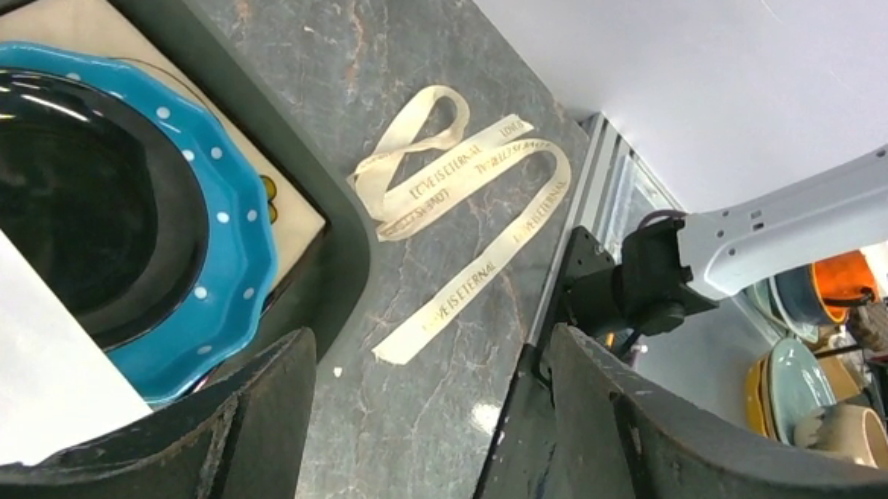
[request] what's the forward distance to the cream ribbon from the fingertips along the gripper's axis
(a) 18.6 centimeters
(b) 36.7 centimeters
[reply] b
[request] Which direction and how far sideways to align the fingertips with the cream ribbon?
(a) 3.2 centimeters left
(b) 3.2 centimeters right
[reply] b
